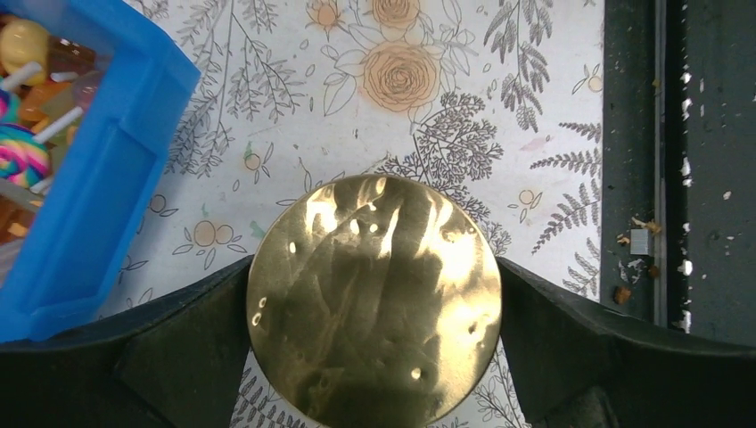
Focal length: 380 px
Measured from the fingertips, the blue bin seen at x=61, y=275 is 11.6 centimeters away.
